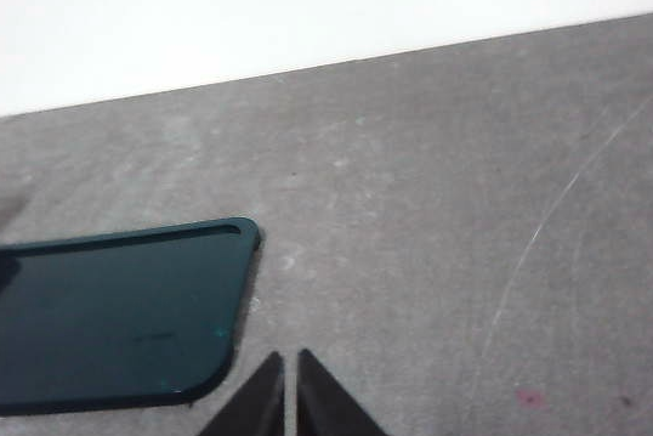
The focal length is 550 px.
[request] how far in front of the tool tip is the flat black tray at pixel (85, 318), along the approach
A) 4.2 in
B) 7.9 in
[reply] B) 7.9 in
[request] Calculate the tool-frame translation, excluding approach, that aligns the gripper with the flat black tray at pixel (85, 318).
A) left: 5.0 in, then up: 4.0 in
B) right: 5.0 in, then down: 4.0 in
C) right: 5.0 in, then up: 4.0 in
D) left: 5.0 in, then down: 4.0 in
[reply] D) left: 5.0 in, then down: 4.0 in
